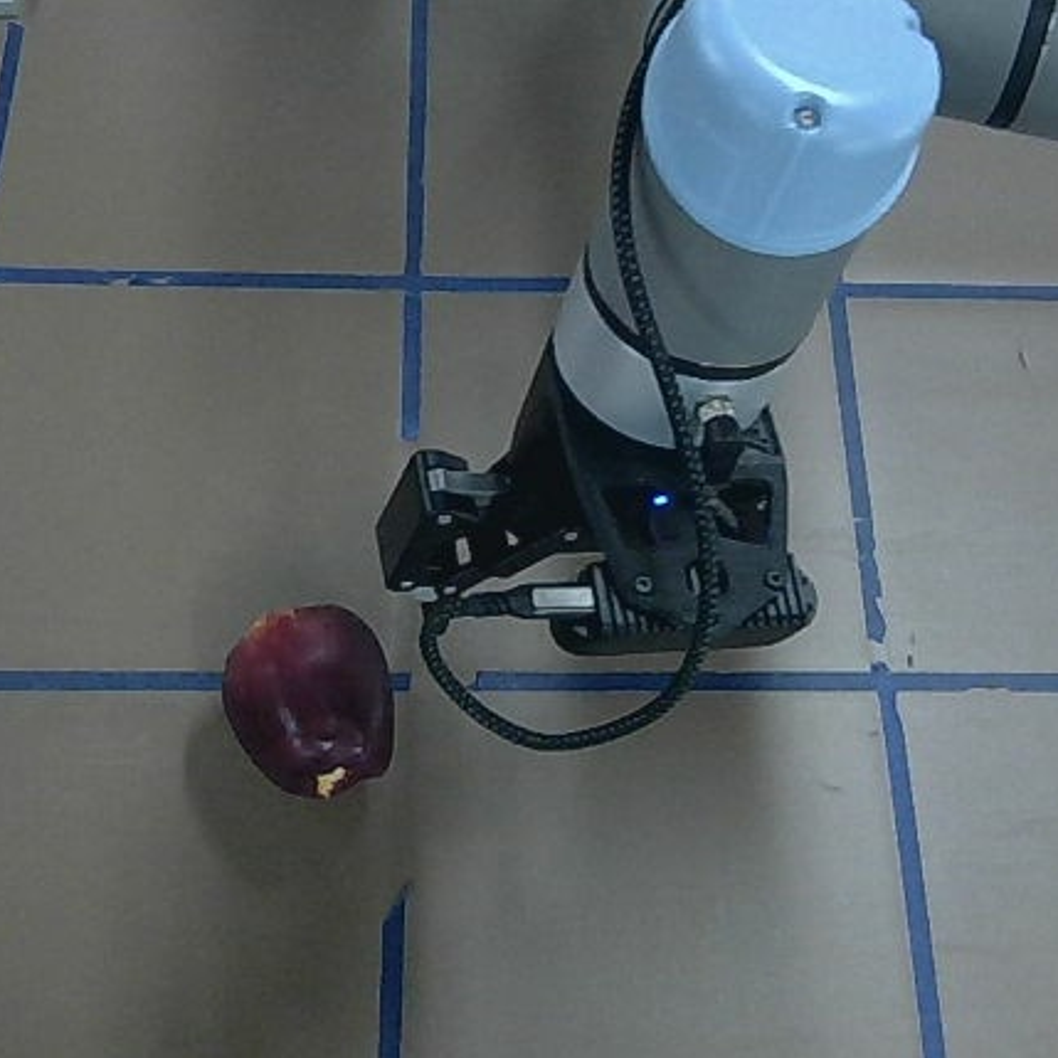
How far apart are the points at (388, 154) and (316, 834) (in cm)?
40.7
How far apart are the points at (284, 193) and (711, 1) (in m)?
0.575
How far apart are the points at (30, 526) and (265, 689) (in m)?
0.194
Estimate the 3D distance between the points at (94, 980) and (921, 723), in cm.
41.1
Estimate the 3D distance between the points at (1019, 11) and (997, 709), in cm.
43.6
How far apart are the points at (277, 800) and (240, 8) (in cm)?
50.7
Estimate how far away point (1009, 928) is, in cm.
80.4
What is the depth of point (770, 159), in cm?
45.4
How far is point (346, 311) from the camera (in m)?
0.957
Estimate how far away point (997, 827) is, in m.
0.830
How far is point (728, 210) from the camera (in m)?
0.470
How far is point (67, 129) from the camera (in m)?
1.016
